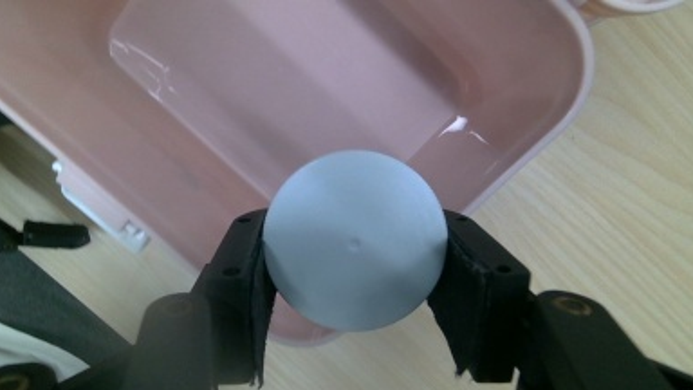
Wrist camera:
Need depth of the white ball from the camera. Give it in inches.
3.3 inches from the camera.
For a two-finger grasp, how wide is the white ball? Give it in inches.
Around 1.6 inches, I'd say.
